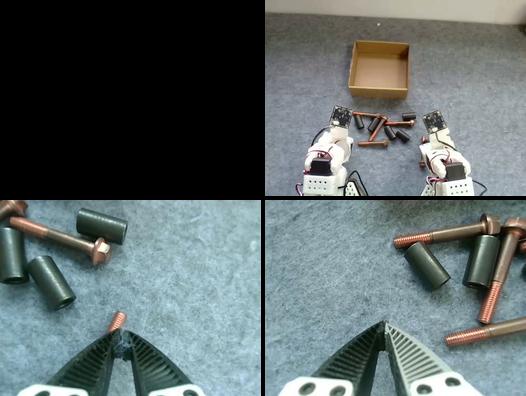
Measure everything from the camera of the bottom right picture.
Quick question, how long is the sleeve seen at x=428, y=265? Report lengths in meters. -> Roughly 0.035 m.
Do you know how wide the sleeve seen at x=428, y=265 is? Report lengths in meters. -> Roughly 0.017 m.
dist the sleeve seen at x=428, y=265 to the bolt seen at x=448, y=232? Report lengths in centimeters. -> Roughly 3.0 cm.
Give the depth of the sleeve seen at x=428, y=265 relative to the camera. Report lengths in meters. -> Roughly 0.127 m.
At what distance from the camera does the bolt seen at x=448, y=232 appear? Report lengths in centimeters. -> Roughly 13.4 cm.
